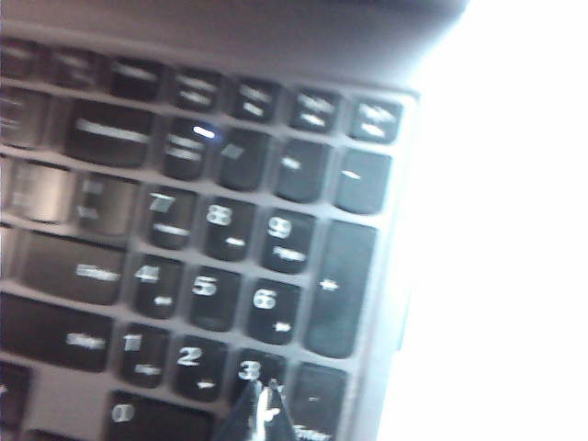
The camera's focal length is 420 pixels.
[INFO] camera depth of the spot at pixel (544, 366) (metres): 0.116
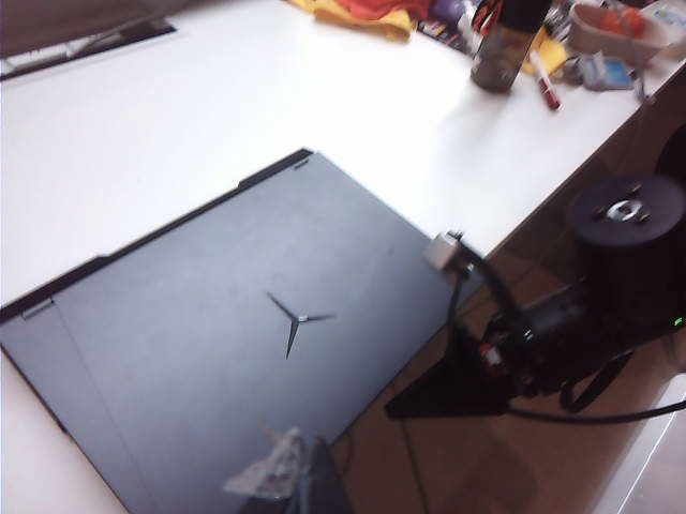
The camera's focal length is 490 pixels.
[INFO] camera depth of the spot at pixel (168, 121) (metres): 0.599
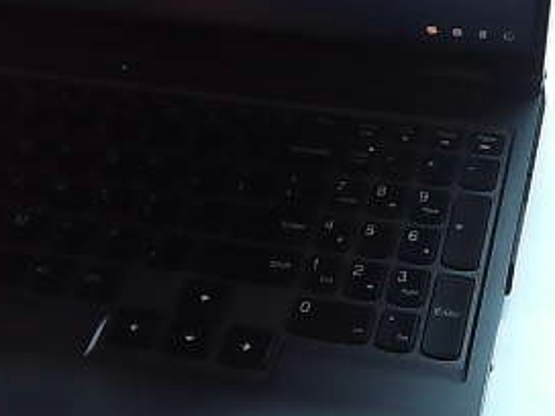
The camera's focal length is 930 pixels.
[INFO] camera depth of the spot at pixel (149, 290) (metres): 0.339
